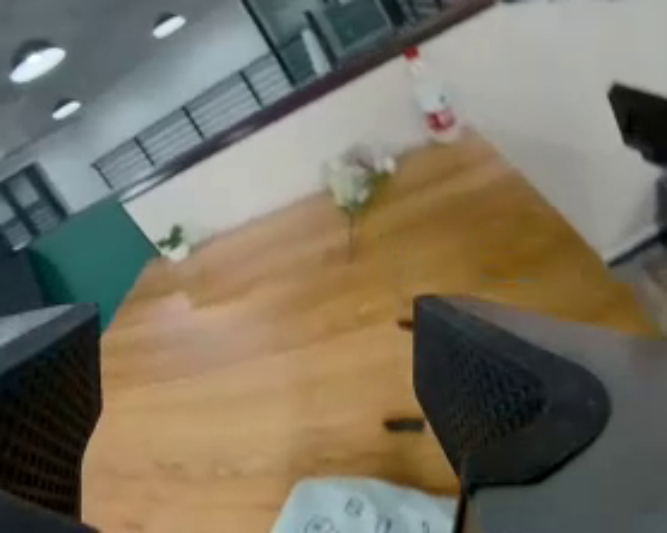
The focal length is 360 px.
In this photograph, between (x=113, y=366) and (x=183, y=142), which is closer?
(x=113, y=366)

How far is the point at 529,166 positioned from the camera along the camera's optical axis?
0.897 metres

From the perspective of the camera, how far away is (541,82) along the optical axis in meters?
0.764

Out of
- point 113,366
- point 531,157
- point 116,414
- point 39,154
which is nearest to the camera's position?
point 116,414

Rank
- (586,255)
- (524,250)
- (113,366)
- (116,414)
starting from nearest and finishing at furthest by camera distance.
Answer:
(586,255) → (524,250) → (116,414) → (113,366)

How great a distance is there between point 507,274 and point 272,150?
1.994ft

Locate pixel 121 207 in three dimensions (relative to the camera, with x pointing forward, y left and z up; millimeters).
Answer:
(1050, 678, 154)

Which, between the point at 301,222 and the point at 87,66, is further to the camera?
the point at 87,66

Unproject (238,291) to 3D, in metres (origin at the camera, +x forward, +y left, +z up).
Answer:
(0.765, 0.193, -0.057)

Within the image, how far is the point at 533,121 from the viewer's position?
82.6 cm

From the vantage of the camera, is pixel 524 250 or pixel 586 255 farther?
pixel 524 250

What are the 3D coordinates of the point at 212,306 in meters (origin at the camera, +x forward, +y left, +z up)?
(0.762, 0.247, -0.091)

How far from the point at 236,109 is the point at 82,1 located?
309.6 centimetres

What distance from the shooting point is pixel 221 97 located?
5.521 metres

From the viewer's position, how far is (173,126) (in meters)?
5.571

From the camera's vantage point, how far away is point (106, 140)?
5570 mm

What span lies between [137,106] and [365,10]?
470.0 cm

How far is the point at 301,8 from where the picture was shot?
5533 millimetres

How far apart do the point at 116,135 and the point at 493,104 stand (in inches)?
262.59

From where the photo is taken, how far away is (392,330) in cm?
52.9

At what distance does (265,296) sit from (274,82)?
5.887m

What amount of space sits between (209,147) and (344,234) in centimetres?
45.2

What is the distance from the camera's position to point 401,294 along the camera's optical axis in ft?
1.862
